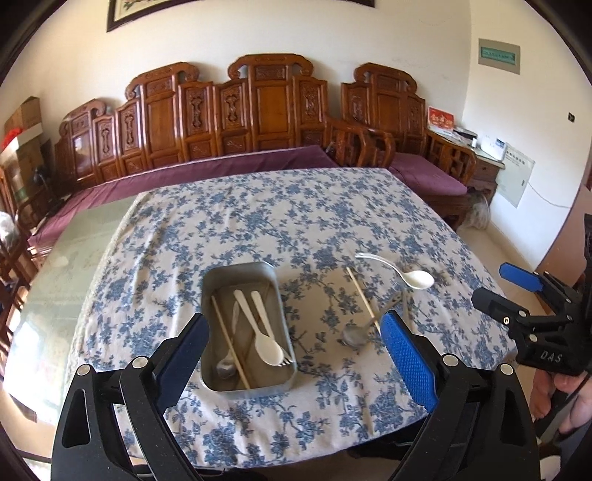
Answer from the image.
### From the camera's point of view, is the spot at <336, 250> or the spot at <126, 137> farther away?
The spot at <126, 137>.

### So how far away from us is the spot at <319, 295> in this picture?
Approximately 15.7 inches.

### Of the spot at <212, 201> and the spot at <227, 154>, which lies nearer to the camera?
The spot at <212, 201>.

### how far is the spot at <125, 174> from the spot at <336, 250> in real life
Approximately 58.9 inches.

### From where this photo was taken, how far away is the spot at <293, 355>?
Approximately 10.4 inches.

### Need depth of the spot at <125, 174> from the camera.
Approximately 45.5 inches.

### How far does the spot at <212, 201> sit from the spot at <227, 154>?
Approximately 31.5 inches.

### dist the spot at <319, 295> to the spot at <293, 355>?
Approximately 6.0 inches.

